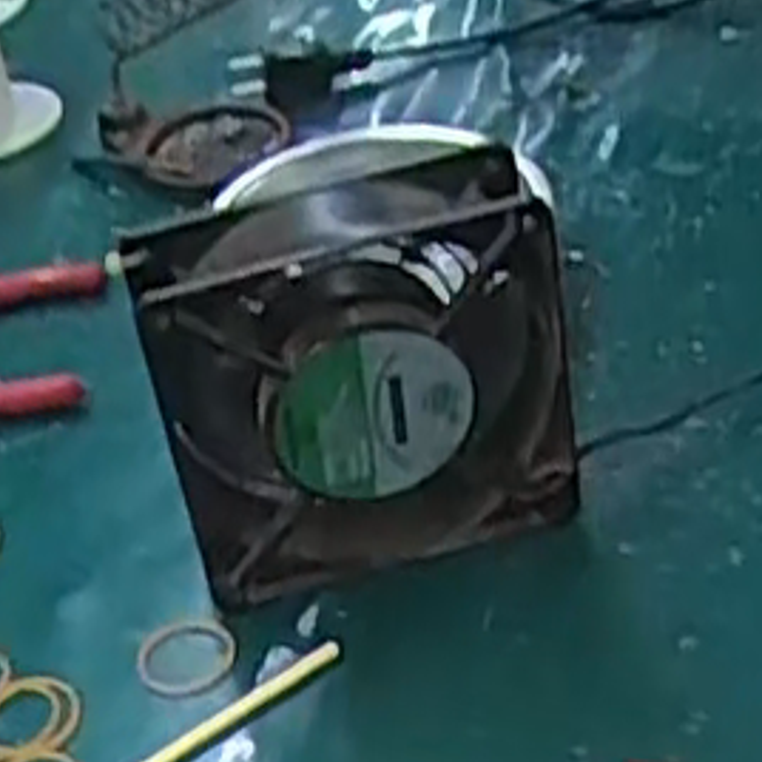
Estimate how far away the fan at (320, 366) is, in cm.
52.6
